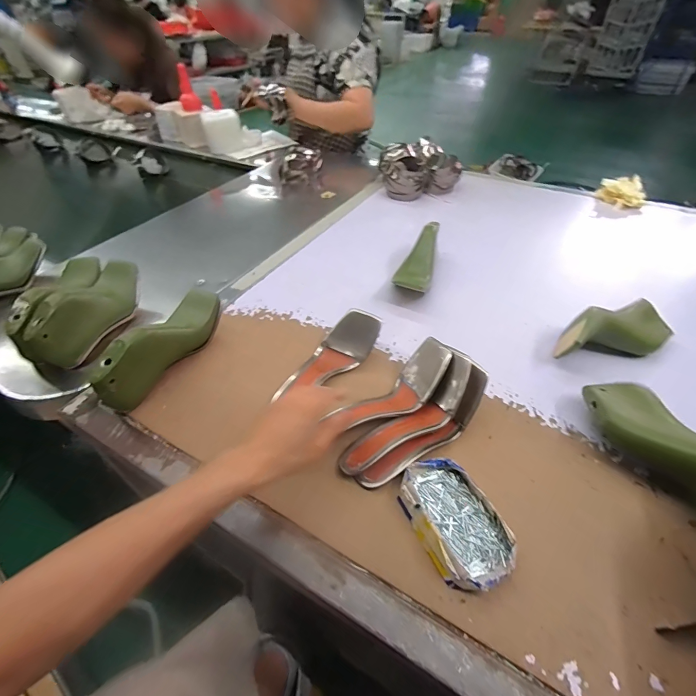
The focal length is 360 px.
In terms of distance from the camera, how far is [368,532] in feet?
1.280

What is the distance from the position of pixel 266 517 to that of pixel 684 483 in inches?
18.46

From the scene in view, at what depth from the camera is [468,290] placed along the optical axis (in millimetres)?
717

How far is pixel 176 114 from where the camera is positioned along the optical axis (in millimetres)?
1336

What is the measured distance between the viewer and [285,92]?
48.08 inches

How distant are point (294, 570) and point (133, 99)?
2.171m

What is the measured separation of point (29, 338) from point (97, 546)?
0.402m

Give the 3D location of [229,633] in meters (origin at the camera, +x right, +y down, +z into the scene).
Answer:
(-0.115, 0.279, 0.352)

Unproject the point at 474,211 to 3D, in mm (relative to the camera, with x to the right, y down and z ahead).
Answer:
(351, -378, 1005)

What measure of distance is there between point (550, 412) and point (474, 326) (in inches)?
7.73

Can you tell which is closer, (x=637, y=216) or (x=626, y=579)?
(x=626, y=579)

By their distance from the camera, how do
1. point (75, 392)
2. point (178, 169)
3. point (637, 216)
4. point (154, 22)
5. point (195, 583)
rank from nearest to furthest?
1. point (75, 392)
2. point (195, 583)
3. point (637, 216)
4. point (178, 169)
5. point (154, 22)

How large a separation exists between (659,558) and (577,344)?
262 millimetres

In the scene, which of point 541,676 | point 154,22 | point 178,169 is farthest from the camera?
point 154,22

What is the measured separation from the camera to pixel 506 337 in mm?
618

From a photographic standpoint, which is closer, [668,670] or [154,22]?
[668,670]

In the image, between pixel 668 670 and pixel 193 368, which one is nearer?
pixel 668 670

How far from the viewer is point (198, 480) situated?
1.026 feet

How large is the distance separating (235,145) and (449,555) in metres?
1.475

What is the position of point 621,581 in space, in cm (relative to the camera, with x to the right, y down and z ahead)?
(27.2, 23.2, 36.0)

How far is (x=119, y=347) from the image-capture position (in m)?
0.463

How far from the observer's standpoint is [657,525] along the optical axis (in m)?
0.392

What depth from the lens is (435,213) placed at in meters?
0.977
